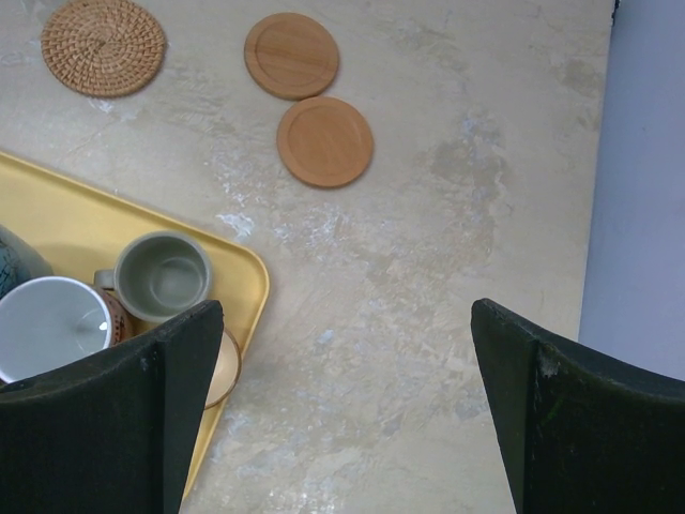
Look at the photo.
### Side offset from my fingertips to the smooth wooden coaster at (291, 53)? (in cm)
left by 5.4 cm

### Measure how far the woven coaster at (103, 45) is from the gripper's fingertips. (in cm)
~37.2 cm

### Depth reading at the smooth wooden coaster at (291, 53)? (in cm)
~40.1 cm

